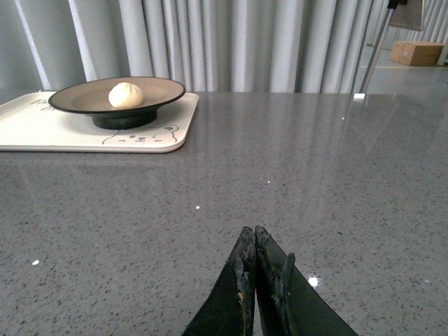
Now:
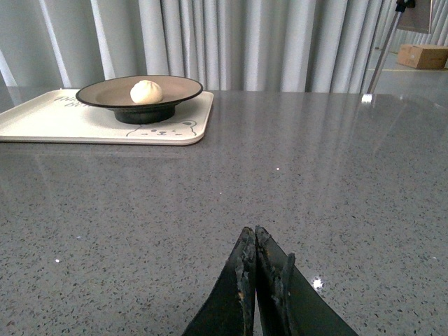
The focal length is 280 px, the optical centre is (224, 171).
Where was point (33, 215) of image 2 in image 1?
out of view
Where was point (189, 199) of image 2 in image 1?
[162, 215]
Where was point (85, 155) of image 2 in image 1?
[55, 165]
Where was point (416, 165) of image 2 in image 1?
[408, 172]
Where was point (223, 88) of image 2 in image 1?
[210, 89]
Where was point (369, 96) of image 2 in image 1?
[362, 95]
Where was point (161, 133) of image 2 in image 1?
[140, 139]
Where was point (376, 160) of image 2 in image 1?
[366, 167]
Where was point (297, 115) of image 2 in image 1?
[285, 118]
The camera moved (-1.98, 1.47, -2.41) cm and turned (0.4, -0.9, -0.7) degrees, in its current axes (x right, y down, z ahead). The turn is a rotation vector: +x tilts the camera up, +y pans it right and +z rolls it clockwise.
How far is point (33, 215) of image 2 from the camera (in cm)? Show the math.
In image 1: out of view, so can't triangulate
Estimated depth ≈ 27.9 cm
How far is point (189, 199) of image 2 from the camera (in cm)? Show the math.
In image 1: (162, 215)
Lens distortion: small
With the camera's turn undone = (162, 215) rotated by (-0.4, 0.9, 0.7) degrees = (166, 216)
Shift in x = 166 − 189 = -23 px
Pixels from centre = 166 − 224 = -58 px
Depth = (focal length × move right − pixels from centre × move ahead) / shift = (280 × (-1.98) − (-58) × (-2.41)) / (-23) = (-554.4 − 139.78) / (-23) = -694.18 / (-23) = 30.2 cm
